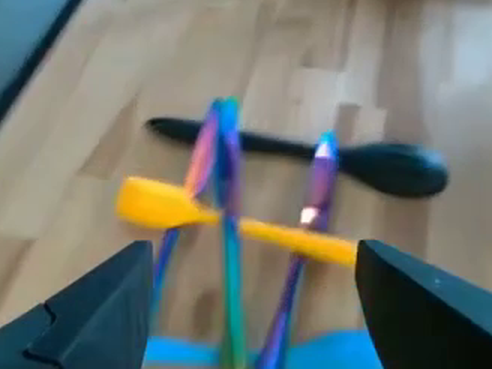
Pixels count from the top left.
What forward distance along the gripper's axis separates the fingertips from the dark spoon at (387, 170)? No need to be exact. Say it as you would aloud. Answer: twenty-eight centimetres
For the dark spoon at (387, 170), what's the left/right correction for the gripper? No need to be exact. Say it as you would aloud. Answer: right by thirteen centimetres
